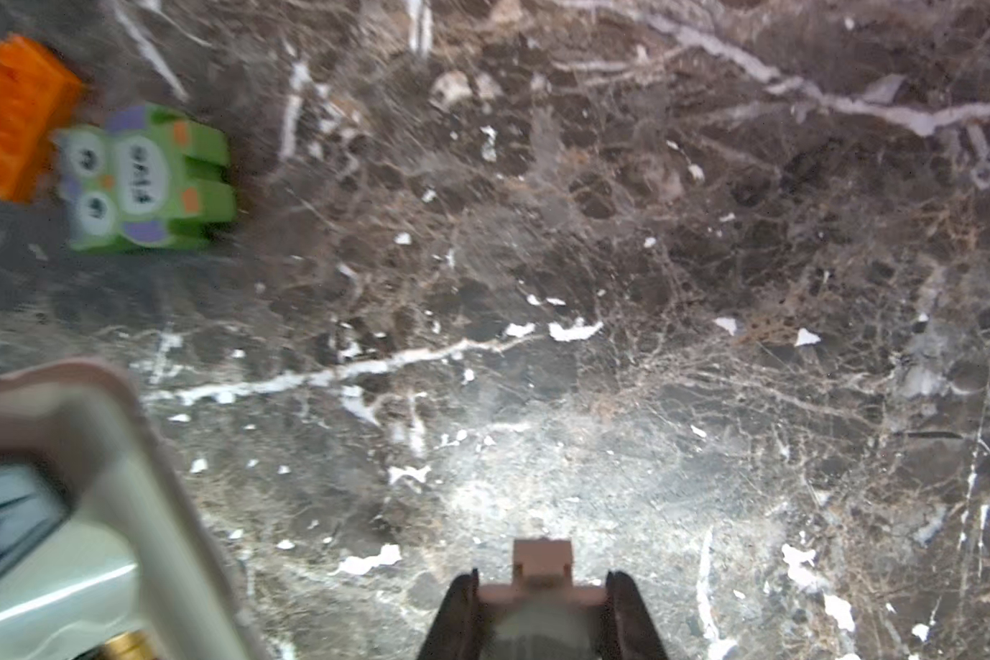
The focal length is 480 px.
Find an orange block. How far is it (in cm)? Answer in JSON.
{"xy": [3, 101], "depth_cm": 21.4}
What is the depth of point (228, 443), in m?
0.227
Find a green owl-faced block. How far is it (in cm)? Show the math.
Position in the image: (146, 191)
Edges: (59, 185), (223, 171)
Apparent size = sqrt((223 - 59)**2 + (185 - 171)**2) = 165 px
True size ~ 6.9 cm
Depth = focal length * true size / apparent size = 480 * 6.9 / 165 = 20.1 cm
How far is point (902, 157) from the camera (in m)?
0.168
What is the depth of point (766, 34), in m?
0.172
